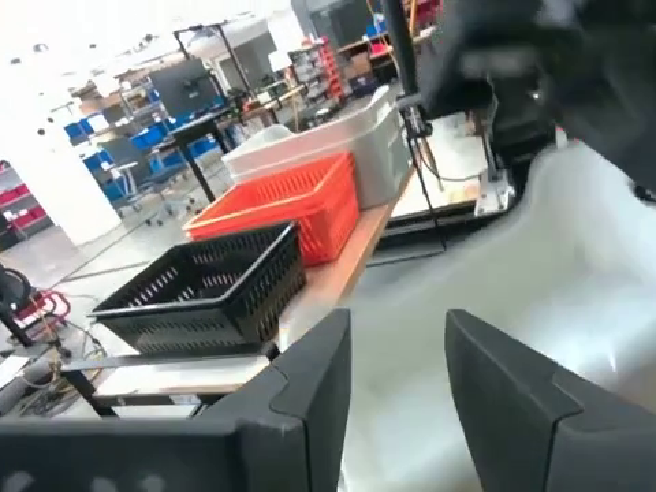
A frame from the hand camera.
the point at <473, 37> distance to camera - 17.4cm
the point at <446, 216> camera distance - 70.0cm
the point at <108, 308> to the point at <185, 391> depth separation - 5.1cm
distance from camera to the point at <630, 159> - 19.6cm
the point at <356, 250> distance from lens - 41.8cm
the point at <435, 79> z-depth - 19.9cm
real distance the point at <356, 250> to the point at <473, 37> - 26.2cm
